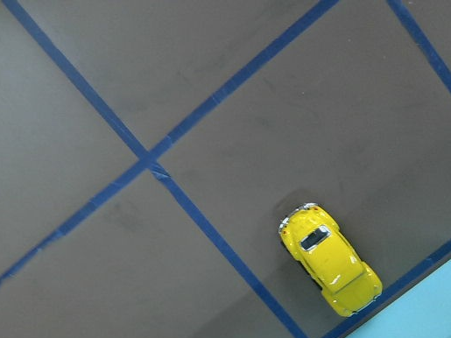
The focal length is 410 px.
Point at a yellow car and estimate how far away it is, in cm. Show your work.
Location: (348, 284)
Endpoints: (292, 212), (365, 306)
Apparent size = sqrt((365 - 292)**2 + (306 - 212)**2) = 119 px
Real size ~ 10.4 cm
Depth = focal length * real size / apparent size = 410 * 10.4 / 119 = 35.8 cm
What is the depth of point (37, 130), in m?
0.349
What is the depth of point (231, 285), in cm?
37.8
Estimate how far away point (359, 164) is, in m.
0.357
